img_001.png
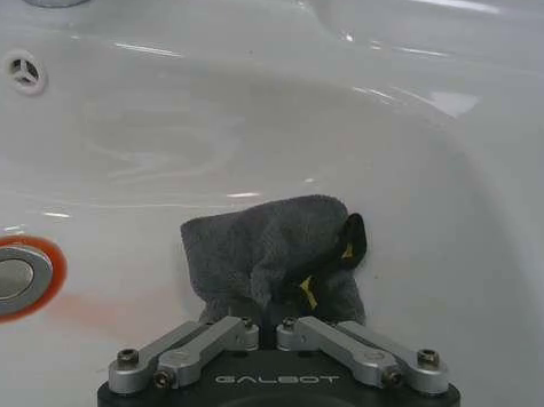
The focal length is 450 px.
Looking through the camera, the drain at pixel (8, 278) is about 27.7 cm away.
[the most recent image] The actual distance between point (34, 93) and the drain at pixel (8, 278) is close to 12.2 cm.
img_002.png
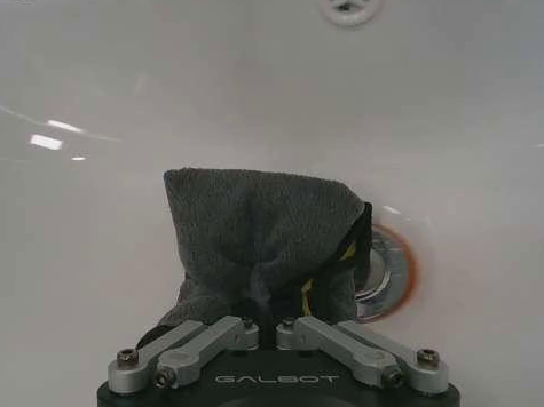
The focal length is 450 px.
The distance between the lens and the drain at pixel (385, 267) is 23.6 cm.
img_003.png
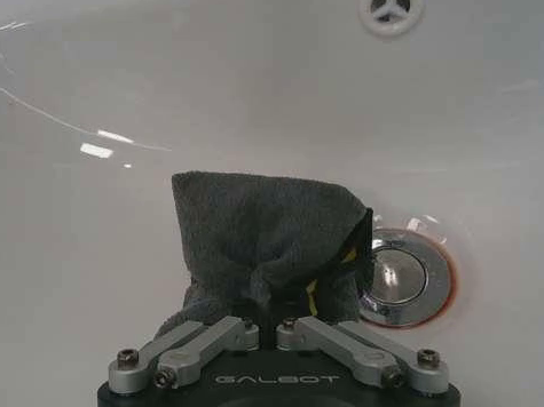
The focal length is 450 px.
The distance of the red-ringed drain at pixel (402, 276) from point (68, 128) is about 22.4 cm.
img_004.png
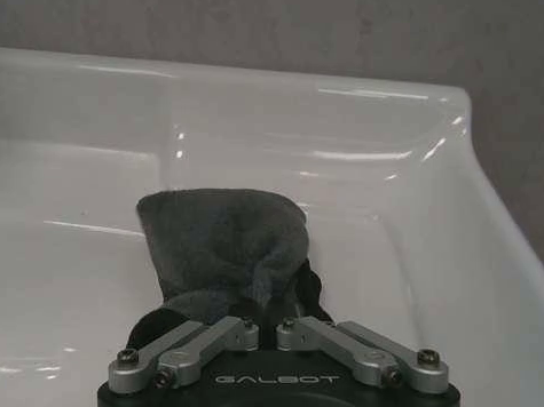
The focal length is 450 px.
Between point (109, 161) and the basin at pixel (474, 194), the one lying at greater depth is point (109, 161).
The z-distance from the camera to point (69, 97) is 32.3 cm.
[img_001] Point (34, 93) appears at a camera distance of 27.4 cm.
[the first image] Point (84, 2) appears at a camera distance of 28.8 cm.
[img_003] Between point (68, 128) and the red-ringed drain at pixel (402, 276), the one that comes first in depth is the red-ringed drain at pixel (402, 276).
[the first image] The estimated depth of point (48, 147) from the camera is 29.0 cm.
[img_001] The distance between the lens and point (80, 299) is 27.6 cm.
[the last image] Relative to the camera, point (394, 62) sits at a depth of 33.2 cm.
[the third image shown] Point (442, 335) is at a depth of 22.6 cm.
